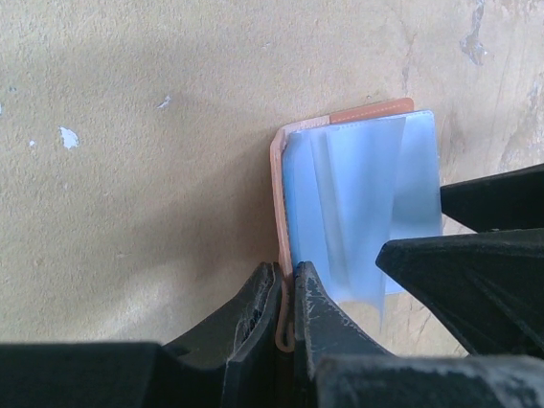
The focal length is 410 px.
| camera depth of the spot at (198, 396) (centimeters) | 4 |
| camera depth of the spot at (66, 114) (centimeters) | 15 |
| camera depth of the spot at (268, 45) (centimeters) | 19 |
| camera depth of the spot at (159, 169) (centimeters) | 17 |
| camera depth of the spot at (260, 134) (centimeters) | 19 |
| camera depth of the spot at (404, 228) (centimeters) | 21 |
